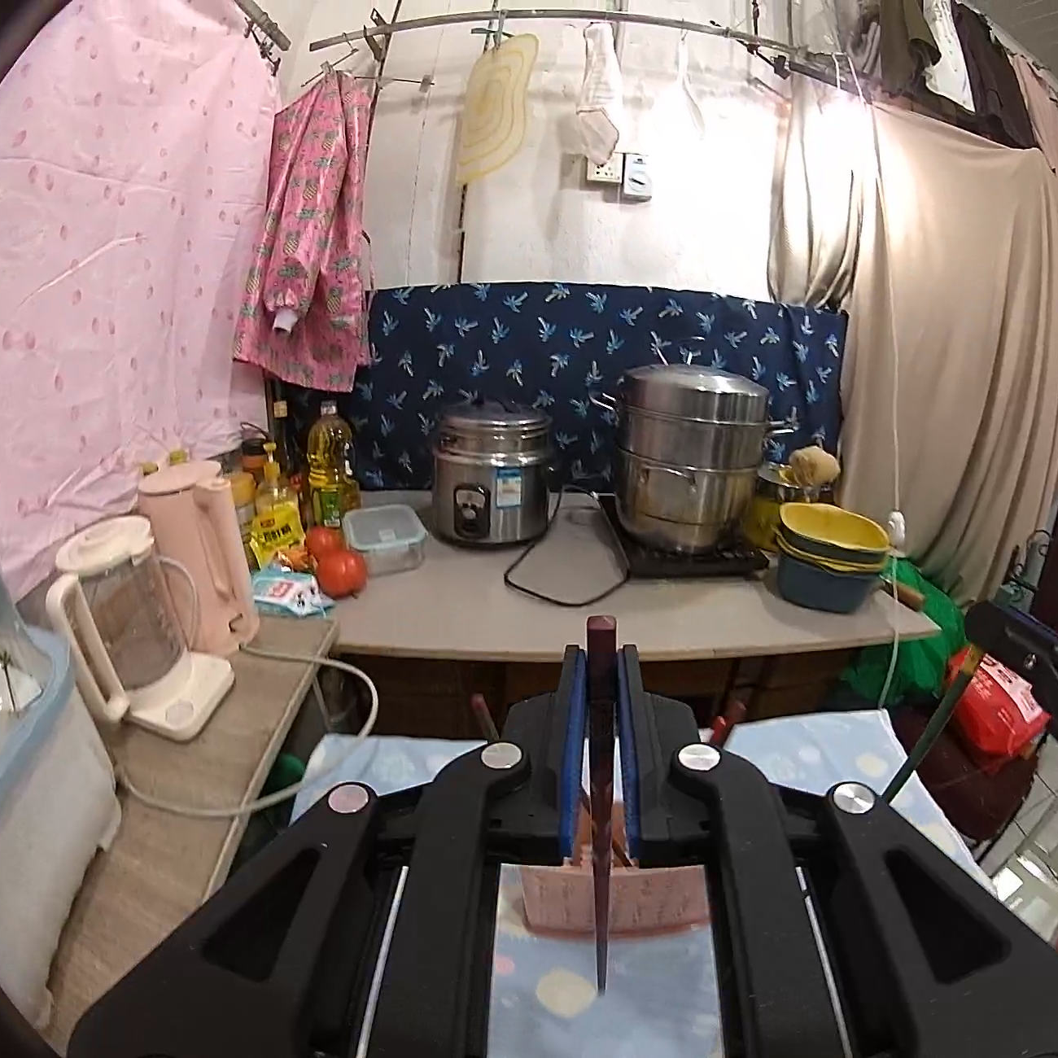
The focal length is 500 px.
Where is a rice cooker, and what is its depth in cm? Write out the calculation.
Location: (493, 476)
Edge pixels: (433, 474), (546, 478)
Span in the image = sqrt((546 - 433)^2 + (478 - 474)^2) = 113 px
Physical span ≈ 22.0 cm
Distance = focal length * physical span / span in the image = 500 * 22.0 / 113 = 97.3 cm
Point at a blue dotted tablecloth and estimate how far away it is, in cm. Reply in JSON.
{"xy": [811, 749], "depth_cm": 56.7}
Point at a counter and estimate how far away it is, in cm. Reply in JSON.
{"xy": [681, 618], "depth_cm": 80.3}
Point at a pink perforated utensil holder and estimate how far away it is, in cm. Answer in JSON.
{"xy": [649, 899], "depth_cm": 30.6}
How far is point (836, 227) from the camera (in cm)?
99.6
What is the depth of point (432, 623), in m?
0.731
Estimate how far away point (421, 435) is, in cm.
116.6
